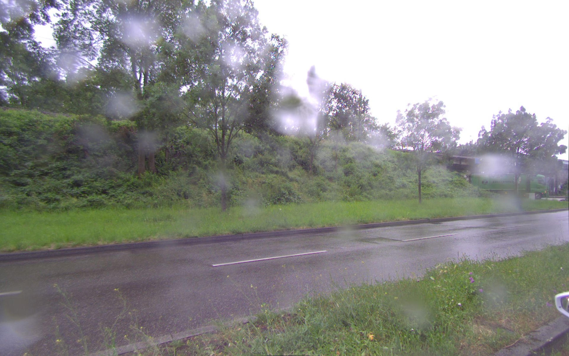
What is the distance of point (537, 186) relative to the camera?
44.0m

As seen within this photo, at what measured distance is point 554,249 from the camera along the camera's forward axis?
5954 mm

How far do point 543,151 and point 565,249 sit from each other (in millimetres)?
27519

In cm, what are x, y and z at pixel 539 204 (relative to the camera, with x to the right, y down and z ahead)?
(1965, 182, 2270)

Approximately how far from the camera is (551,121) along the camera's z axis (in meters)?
26.0

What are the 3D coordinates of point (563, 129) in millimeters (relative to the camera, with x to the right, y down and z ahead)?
(24750, -4352, 26102)

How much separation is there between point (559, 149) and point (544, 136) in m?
1.54

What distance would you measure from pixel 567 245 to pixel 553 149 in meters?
26.9

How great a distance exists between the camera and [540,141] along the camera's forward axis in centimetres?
2972

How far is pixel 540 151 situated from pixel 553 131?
3.60 m

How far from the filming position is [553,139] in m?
26.5

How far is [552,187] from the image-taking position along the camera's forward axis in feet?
221

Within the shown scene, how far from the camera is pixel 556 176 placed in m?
67.9

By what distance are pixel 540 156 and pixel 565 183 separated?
60.0 m

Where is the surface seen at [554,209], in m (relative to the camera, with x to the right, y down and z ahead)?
(21.49, 2.25, 23.39)

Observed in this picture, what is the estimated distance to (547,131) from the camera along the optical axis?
88.4 feet

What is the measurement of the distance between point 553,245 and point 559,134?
27.9 meters

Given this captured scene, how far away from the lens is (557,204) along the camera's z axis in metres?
24.2
